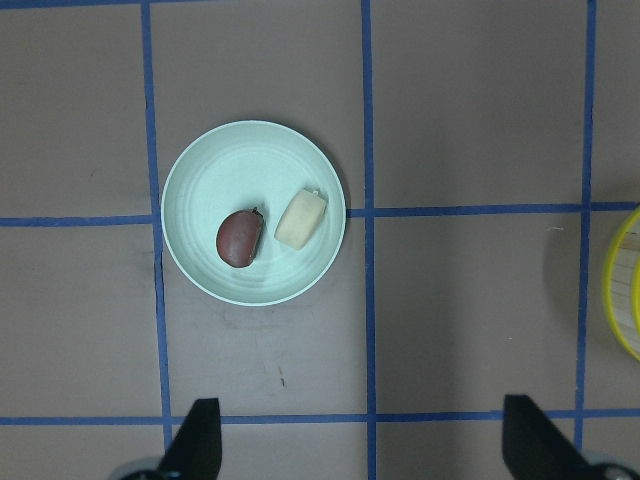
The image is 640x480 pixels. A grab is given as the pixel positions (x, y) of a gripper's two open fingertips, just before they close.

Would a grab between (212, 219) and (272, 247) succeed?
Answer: Yes

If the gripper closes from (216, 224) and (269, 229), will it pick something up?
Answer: Yes

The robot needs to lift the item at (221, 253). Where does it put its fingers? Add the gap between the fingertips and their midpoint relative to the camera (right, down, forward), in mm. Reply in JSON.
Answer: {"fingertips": [[214, 226], [269, 241]], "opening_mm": 63, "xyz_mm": [-91, -6, 510]}

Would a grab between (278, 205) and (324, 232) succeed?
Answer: Yes

